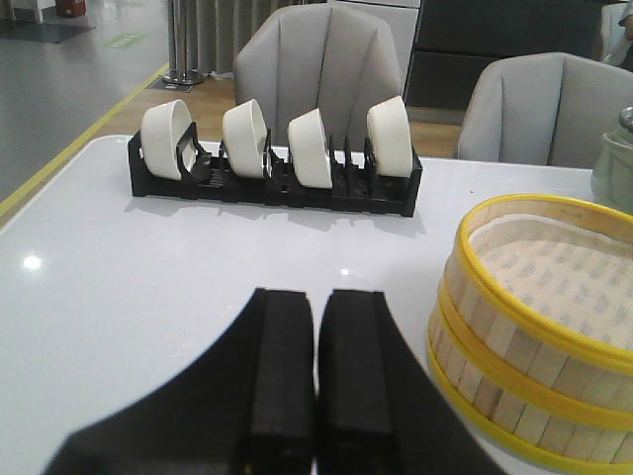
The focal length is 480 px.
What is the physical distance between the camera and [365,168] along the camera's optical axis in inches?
30.52

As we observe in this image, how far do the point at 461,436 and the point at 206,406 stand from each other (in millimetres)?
38

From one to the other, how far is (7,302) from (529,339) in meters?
0.48

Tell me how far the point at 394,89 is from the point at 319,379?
4.369 feet

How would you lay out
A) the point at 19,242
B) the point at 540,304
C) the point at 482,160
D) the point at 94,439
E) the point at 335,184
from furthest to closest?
the point at 482,160
the point at 335,184
the point at 19,242
the point at 540,304
the point at 94,439

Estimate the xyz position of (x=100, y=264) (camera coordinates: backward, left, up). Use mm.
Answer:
(-548, 244, -55)

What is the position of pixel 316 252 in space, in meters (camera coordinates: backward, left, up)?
(-0.607, 0.002, -0.047)

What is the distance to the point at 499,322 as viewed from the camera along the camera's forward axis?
359mm

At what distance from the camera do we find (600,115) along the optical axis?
1.04 meters

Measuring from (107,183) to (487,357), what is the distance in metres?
0.57

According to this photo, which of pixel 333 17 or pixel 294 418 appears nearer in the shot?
pixel 294 418

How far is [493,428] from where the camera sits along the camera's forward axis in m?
0.39

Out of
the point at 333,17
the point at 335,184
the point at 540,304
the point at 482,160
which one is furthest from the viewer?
the point at 333,17

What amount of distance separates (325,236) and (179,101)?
0.29 m

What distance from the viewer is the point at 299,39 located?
1.45m

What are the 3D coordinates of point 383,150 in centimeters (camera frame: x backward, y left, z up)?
(-68.1, -9.2, 9.1)

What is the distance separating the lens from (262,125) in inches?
29.07

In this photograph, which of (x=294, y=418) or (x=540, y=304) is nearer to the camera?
(x=294, y=418)

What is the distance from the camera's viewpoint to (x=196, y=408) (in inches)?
2.79

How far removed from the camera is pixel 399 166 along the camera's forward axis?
687 mm

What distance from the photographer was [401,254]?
0.62 meters

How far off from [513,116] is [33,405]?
0.99m

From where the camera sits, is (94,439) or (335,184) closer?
(94,439)
